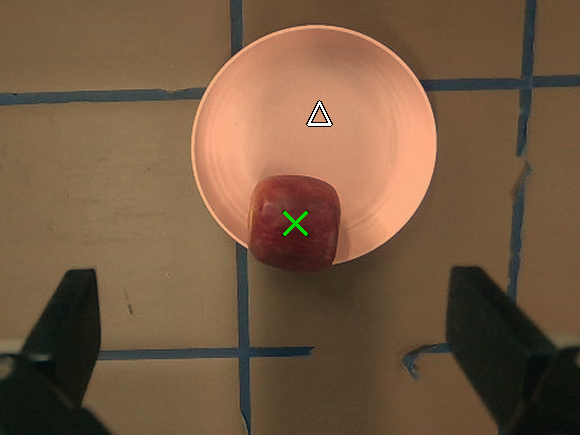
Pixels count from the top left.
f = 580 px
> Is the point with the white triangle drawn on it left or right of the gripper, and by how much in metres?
0.055 to the right
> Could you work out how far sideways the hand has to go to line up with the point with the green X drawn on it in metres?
0.030 to the right
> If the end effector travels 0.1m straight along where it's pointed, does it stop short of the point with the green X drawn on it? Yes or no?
yes
